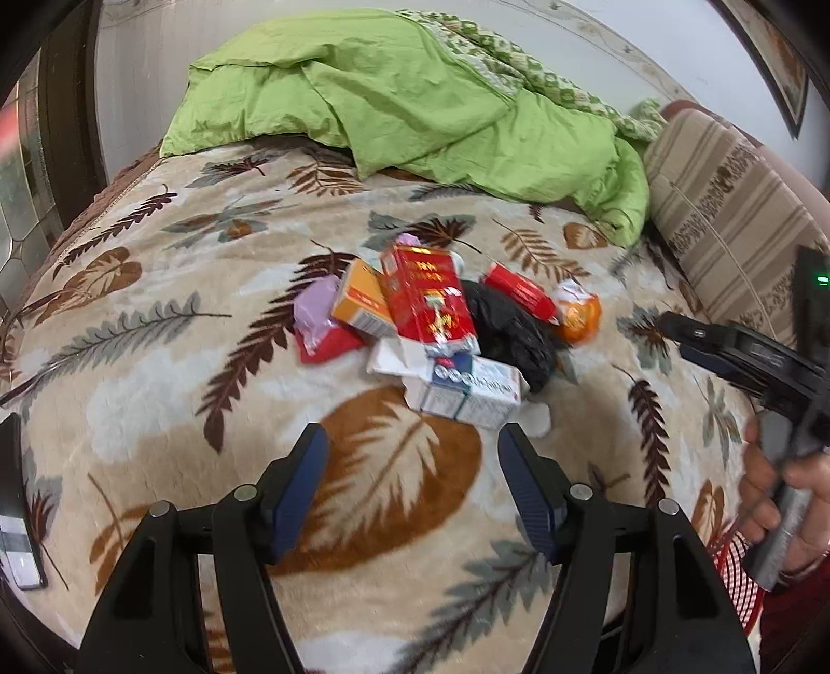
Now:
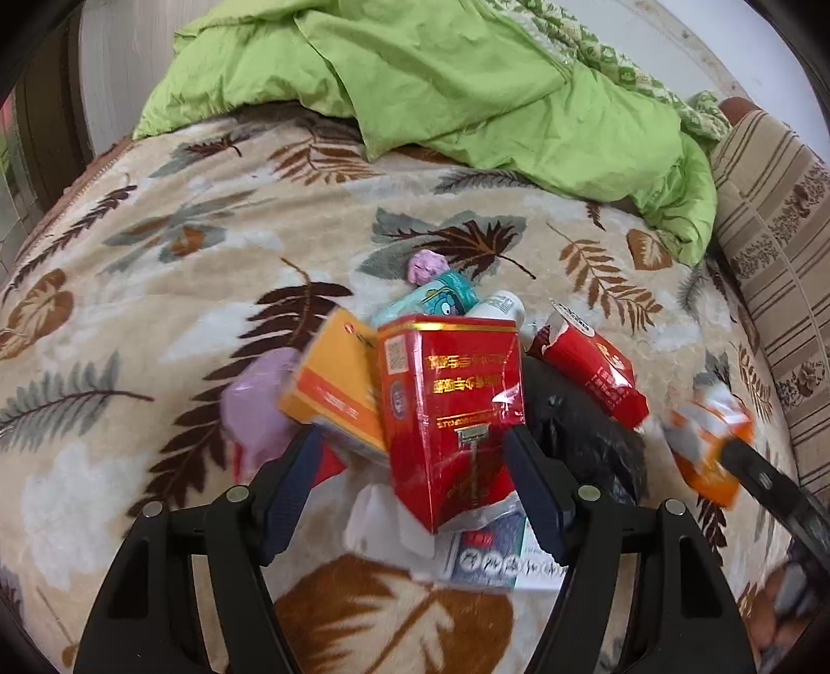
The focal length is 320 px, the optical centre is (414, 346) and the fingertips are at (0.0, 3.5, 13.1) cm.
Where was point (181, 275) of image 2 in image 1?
[245, 246]
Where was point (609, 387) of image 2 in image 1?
[527, 296]
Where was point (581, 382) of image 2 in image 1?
[506, 294]
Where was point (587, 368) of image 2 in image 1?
[510, 287]
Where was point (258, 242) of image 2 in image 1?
[294, 229]
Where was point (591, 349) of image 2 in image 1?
[512, 277]
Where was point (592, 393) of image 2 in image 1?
[514, 299]
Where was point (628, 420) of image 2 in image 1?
[542, 316]
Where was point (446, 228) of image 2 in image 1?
[418, 223]
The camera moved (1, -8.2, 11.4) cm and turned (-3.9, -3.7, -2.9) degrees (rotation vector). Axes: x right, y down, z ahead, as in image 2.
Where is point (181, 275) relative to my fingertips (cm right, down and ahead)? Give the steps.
Match in image 1: (245, 246)
Lens distortion: too large to triangulate
Estimated depth ~ 18.5 cm
Right of the camera ~ -17.1 cm
Down from the camera ~ -5.2 cm
Offset = (right, down, depth) - fingertips = (-17.1, -5.2, 18.5) - (0.0, 3.5, 13.1) = (-17.1, -8.7, 5.4) cm
Would the fingertips close on that exact spot? no
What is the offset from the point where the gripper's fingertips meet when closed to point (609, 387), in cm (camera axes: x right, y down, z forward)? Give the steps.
Match in image 1: (527, 296)
Lens distortion: too large to triangulate
Estimated depth ~ 14.0 cm
Right of the camera ~ 10.0 cm
Down from the camera ~ 2.1 cm
Offset = (right, down, depth) - fingertips = (10.0, 2.1, 14.0) - (0.0, 3.5, 13.1) = (10.0, -1.4, 0.9) cm
Would the fingertips close on that exact spot? no
